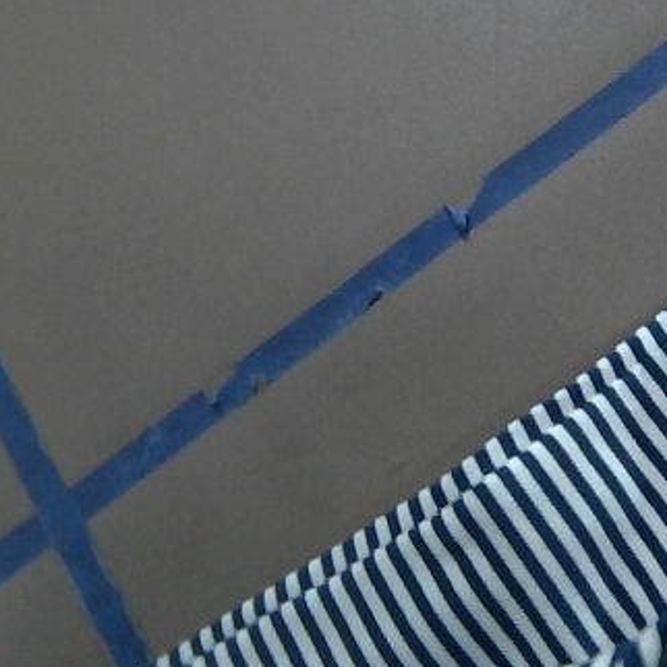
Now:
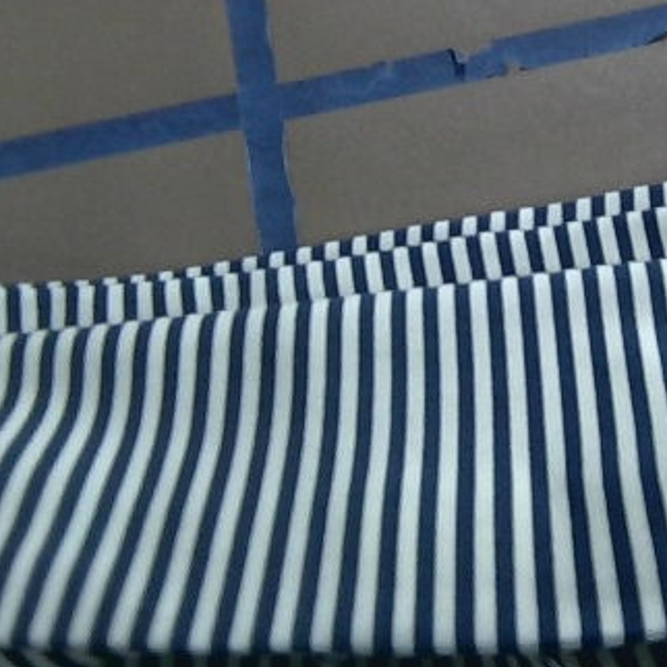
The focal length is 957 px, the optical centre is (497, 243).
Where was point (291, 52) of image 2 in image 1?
[67, 453]
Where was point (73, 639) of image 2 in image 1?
out of view
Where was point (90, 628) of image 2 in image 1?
out of view
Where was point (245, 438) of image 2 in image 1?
out of view
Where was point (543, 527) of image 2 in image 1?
out of view
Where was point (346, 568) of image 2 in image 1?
out of view
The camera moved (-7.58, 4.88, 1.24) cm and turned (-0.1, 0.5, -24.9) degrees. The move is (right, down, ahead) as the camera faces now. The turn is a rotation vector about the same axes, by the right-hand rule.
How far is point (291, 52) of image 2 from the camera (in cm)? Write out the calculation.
Same point in image 1: (67, 453)
Lens distortion: small
Without the rotation = (67, 453) rotated by (0.1, -0.5, 24.9) degrees = (9, 249)
Shift in x = 9 - 291 = -282 px
Pixels from centre = 9 - 497 = -488 px
Depth = (focal length * move right - pixels from centre * move ahead) / shift = (957 * (-7.58) - (-488) * 1.24) / (-282) = (-7254.06 - (-605.12)) / (-282) = -6648.94 / (-282) = 23.6 cm
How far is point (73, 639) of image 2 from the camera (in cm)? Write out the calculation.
Same point in image 1: out of view, so can't triangulate
Depth: about 16.1 cm
